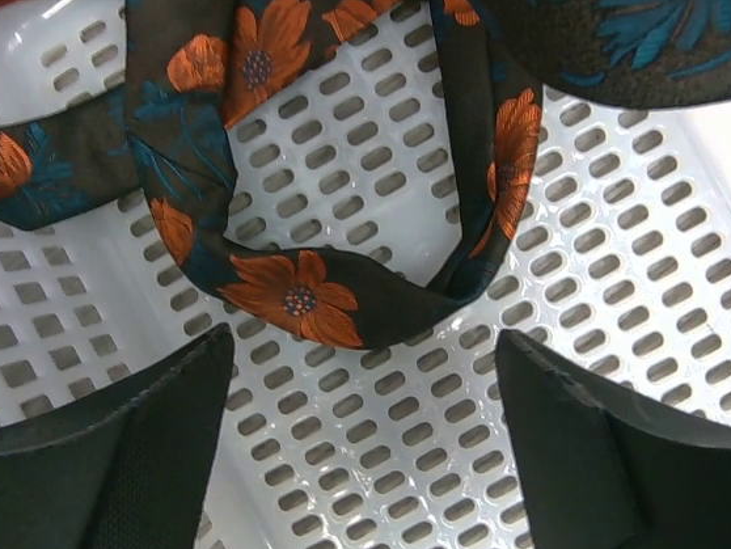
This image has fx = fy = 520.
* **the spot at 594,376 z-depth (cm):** 10.5
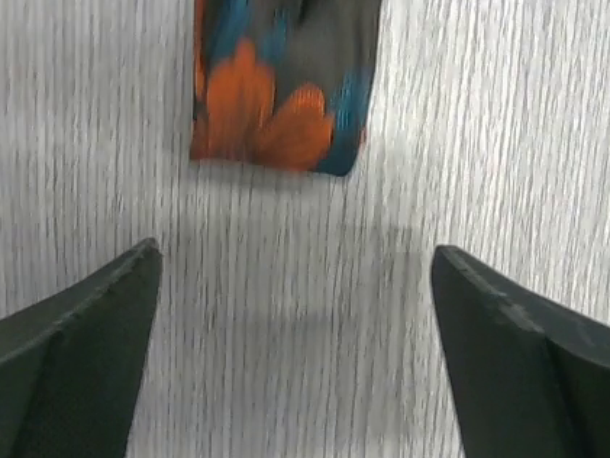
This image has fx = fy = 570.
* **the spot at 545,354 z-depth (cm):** 8.4
